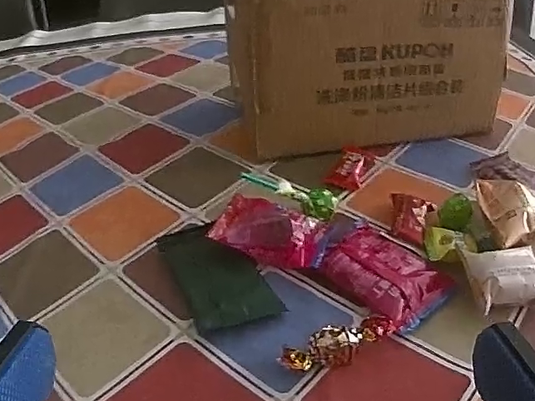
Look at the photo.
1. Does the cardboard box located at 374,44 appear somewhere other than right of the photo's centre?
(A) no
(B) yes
(A) no
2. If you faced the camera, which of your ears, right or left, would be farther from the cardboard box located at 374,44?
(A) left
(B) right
(B) right
